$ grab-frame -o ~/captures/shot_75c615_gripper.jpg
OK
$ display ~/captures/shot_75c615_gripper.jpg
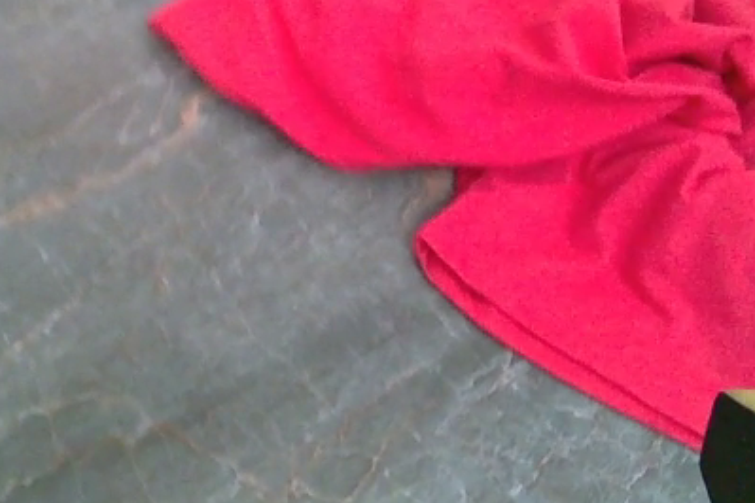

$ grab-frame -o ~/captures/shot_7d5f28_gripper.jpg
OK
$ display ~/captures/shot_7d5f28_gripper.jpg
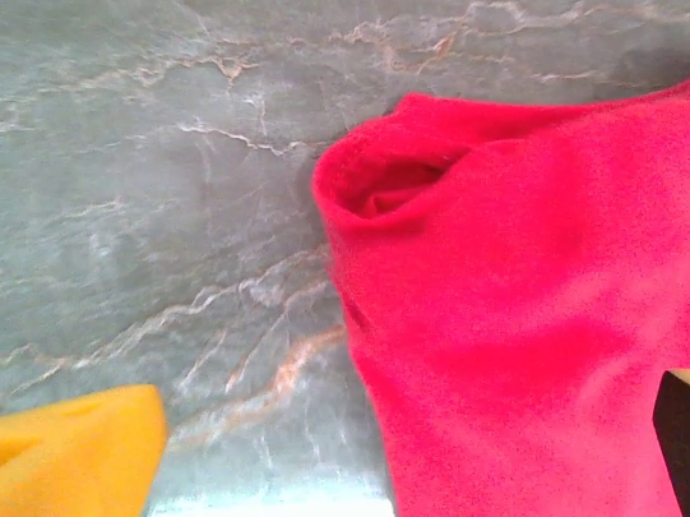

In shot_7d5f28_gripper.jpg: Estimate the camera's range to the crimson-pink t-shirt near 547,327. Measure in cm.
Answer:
about 14.3 centimeters
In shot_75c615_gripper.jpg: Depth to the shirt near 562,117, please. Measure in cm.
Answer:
about 30.5 centimeters
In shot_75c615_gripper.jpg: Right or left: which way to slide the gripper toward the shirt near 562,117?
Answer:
right
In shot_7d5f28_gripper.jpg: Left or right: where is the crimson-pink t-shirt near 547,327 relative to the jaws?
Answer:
right
